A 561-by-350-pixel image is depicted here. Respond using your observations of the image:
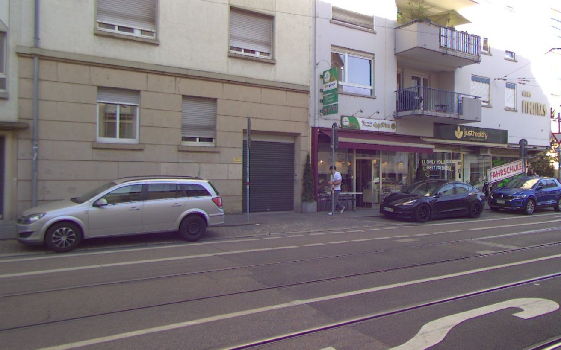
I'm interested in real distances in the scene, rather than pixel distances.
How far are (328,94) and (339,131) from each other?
66.3 inches

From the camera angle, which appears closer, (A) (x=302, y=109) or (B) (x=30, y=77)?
(B) (x=30, y=77)

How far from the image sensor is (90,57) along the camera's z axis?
42.8ft

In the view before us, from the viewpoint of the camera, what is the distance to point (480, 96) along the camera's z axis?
2170 cm

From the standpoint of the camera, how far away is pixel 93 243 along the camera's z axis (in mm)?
9884

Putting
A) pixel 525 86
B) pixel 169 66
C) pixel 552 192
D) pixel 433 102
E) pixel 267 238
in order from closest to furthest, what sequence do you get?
pixel 267 238 < pixel 169 66 < pixel 552 192 < pixel 433 102 < pixel 525 86

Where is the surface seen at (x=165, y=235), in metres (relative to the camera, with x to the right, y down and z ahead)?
(-2.83, 1.44, 10.93)

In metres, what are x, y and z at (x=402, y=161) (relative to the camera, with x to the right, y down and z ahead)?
(5.97, -0.65, 20.04)

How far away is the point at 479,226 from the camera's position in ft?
38.2

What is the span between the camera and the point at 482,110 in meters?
21.6

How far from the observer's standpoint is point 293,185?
16.5 meters

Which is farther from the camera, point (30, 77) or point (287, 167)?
point (287, 167)

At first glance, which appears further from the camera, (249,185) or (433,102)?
(433,102)

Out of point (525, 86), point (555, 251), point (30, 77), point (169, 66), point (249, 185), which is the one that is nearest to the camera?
point (555, 251)

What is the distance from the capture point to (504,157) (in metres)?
25.0

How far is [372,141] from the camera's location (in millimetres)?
17093

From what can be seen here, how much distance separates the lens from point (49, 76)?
12.7 m

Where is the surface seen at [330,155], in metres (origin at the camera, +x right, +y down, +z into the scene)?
(2.18, -0.82, 18.11)

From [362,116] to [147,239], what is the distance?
1072cm

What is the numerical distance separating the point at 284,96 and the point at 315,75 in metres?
1.69

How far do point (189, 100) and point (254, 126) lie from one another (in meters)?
2.43

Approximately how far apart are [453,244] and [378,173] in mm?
10591

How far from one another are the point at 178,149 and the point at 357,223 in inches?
248
